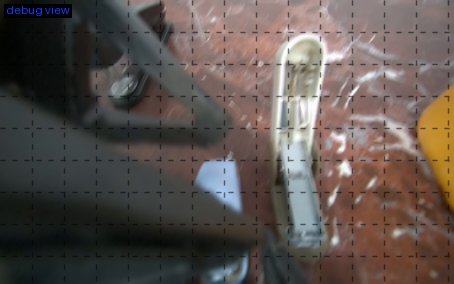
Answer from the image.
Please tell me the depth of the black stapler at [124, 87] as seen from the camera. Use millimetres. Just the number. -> 168
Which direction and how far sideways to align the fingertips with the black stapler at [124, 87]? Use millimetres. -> 100 to the left
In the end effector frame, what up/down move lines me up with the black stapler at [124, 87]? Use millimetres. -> 61 up
